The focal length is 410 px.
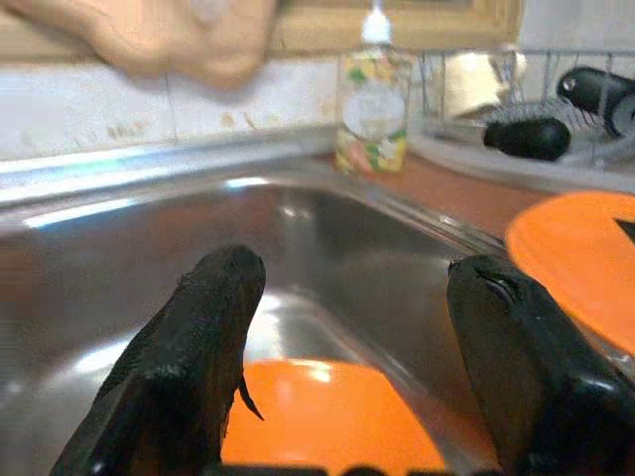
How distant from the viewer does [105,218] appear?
34.1cm

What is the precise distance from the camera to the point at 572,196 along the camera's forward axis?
31.1 cm

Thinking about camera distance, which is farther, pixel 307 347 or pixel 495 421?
pixel 307 347

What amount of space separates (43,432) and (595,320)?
0.38 m

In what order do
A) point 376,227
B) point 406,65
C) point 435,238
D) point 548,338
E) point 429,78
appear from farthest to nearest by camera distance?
1. point 429,78
2. point 406,65
3. point 376,227
4. point 435,238
5. point 548,338

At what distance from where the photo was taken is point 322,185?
1.280ft

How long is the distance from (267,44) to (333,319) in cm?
30.8

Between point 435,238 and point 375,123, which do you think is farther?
point 375,123

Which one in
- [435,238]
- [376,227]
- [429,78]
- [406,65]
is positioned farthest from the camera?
[429,78]

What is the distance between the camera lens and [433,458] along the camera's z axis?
0.856 ft

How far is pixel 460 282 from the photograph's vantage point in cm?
9.4

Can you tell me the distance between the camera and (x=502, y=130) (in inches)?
15.91

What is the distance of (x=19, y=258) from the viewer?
0.31m

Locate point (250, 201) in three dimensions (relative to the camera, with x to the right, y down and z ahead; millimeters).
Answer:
(-69, -37, 397)

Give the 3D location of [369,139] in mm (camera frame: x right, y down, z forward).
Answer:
(51, -103, 415)

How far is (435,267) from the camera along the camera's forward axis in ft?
0.97

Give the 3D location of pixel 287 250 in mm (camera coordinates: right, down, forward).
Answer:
(-34, 12, 418)

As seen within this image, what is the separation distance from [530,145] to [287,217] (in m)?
0.24

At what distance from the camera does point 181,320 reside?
0.07 metres

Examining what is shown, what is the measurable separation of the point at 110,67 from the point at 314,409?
35.8 cm

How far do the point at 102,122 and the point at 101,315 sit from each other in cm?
18.7

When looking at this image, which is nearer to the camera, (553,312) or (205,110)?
(553,312)

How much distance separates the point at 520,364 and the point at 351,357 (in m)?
0.33
